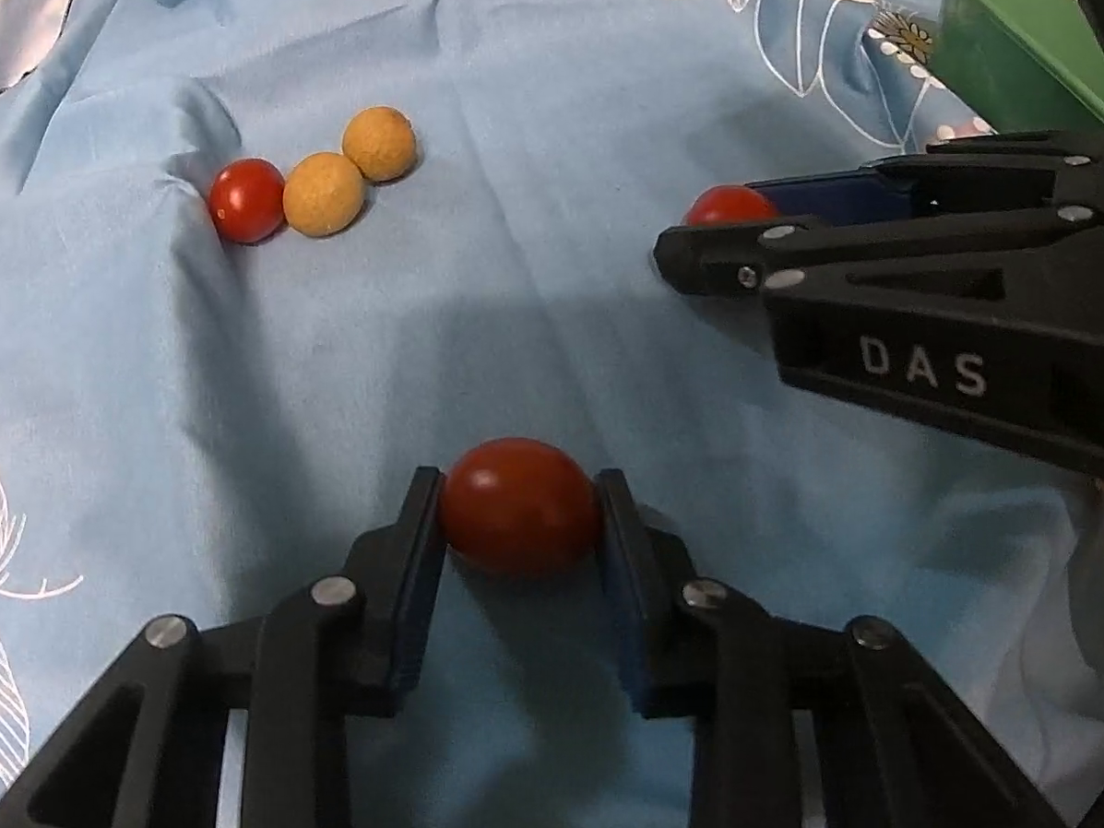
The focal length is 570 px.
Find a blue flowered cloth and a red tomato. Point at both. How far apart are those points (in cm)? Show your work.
Blue flowered cloth: pixel (97, 417), depth ~ 13.7 cm
Red tomato: pixel (516, 508), depth ~ 10.2 cm
Offset across the image ~ 13.1 cm
Depth offset = 13.7 - 10.2 = 3.5 cm
Straight-line distance = sqrt(offset across the image**2 + depth offset**2) = sqrt(13.1**2 + 3.5**2) = 13.6 cm
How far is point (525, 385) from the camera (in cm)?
14.5
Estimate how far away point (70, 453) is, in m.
0.13
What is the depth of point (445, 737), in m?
0.10
